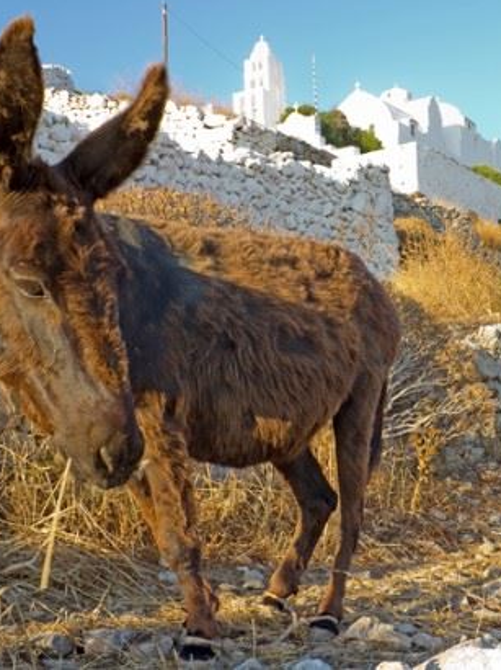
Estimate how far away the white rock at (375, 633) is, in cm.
386.1
